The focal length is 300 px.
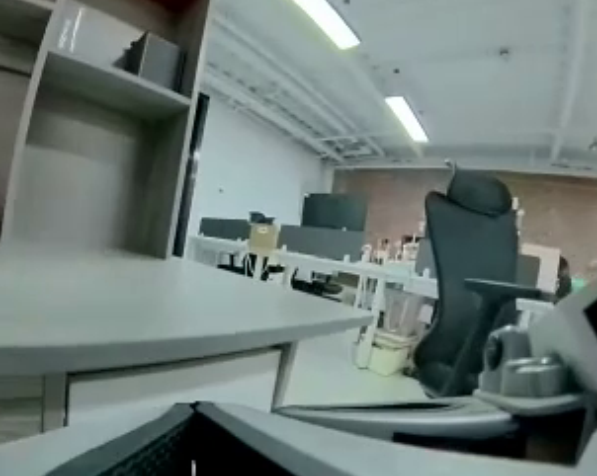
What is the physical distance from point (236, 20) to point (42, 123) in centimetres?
279.1

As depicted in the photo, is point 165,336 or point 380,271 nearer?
point 165,336

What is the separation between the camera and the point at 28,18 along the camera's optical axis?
25.5cm

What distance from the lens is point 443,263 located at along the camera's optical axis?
3.302ft

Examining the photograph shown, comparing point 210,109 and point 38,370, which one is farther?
point 210,109

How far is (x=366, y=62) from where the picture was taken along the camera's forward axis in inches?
118.95

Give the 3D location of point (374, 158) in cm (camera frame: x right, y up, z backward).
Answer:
(128.6, 130.1, -509.0)

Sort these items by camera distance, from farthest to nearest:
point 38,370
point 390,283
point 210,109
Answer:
point 210,109
point 390,283
point 38,370

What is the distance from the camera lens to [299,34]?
2.666 m

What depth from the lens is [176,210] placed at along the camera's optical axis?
468mm

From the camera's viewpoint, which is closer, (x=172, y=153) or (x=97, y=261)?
(x=97, y=261)

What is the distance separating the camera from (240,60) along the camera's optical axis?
310.0 centimetres

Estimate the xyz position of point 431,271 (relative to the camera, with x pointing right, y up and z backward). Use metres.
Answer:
(0.886, -0.209, -2.008)

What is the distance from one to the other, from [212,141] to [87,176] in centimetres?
332.1

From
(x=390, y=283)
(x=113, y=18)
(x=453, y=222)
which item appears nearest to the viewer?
(x=113, y=18)

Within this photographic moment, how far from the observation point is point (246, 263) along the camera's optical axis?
113.69 inches

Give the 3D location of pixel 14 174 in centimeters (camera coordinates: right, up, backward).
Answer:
(-33.8, 8.9, -25.4)

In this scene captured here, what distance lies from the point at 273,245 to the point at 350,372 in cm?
123.0

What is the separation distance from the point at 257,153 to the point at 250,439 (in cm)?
425.8

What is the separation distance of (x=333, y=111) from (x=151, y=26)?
3.740m

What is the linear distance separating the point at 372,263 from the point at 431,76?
224.6 cm

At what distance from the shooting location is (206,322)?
16.4 centimetres

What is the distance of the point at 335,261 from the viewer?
240.3 cm
